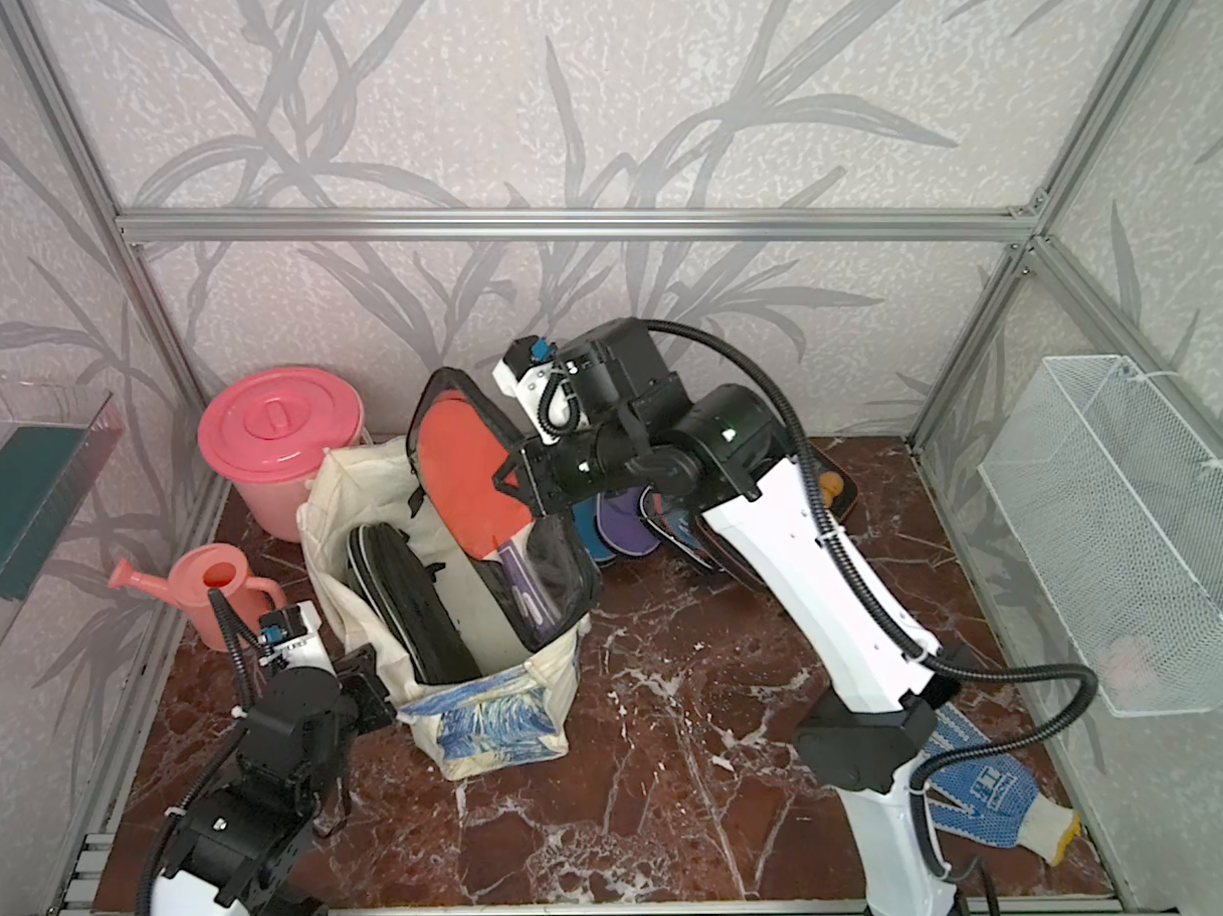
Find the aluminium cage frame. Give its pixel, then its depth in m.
(204, 457), 0.966 m
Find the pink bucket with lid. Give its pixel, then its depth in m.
(253, 427), 0.989 m
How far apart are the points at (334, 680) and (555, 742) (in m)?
0.379
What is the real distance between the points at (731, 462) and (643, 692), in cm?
53.7
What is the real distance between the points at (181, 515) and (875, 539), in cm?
107.4
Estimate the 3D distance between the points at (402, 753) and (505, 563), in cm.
32.5
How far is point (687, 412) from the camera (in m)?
0.510
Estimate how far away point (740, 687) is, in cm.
95.4
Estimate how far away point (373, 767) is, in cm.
88.7
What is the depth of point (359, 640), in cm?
78.0
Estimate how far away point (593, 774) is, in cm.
87.8
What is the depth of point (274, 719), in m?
0.556
